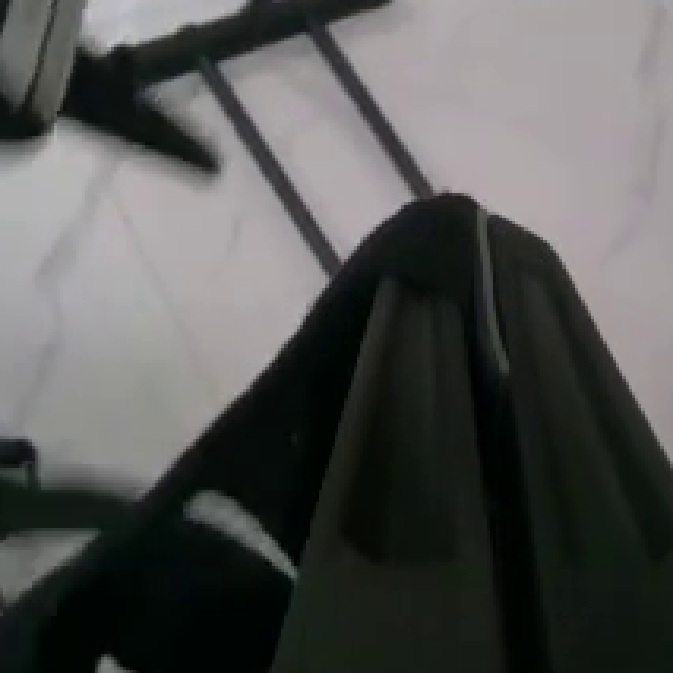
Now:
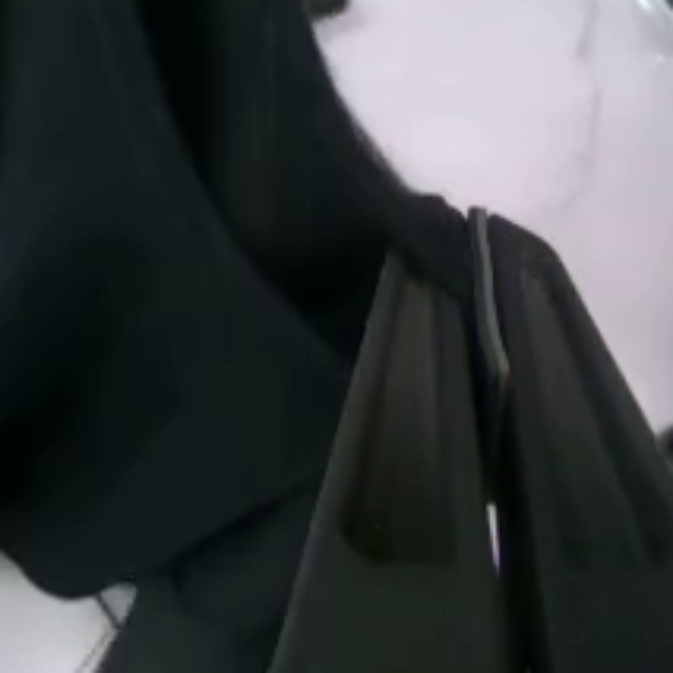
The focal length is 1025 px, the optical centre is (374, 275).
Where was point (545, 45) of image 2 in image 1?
[606, 56]
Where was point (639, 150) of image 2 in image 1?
out of view
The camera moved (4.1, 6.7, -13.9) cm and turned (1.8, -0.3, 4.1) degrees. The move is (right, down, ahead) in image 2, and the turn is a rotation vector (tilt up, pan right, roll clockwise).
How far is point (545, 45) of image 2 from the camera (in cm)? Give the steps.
In image 1: (606, 56)
Lens distortion: small
Without the rotation = (606, 56) rotated by (-1.8, 0.3, -4.1) degrees = (595, 73)
Parallax in x = 595 - 545 = 50 px
Pixels from centre = 595 - 374 = 221 px
Depth = (focal length * move right - pixels from centre * move ahead) / parallax = (1025 * 4.1 - 221 * (-13.9)) / 50 = (4202.5 - (-3071.9)) / 50 = 7274.4 / 50 = 145.5 cm
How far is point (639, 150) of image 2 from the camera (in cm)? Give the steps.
In image 1: out of view, so can't triangulate
Depth by eye ≈ 141.9 cm
